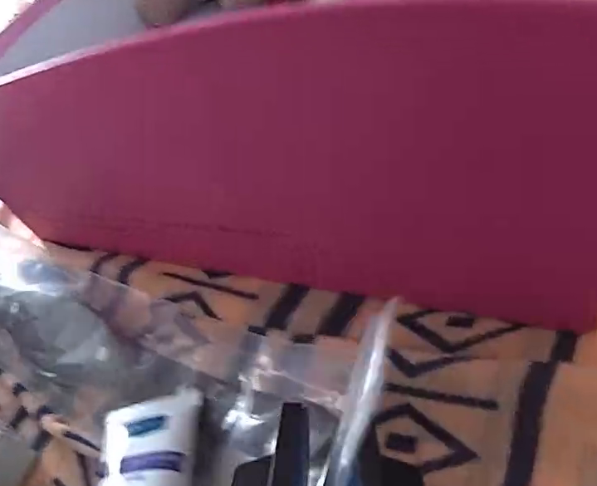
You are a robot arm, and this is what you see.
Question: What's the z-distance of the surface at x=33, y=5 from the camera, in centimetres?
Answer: approx. 25.1 centimeters

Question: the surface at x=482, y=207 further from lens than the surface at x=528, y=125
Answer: yes

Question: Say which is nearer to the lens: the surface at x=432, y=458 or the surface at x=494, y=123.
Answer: the surface at x=494, y=123

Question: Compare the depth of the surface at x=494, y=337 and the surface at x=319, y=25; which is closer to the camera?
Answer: the surface at x=319, y=25

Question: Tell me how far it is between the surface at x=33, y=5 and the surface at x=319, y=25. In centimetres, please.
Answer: approx. 25.0 centimeters

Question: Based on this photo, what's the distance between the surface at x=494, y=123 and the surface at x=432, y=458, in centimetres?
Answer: approx. 9.2 centimeters

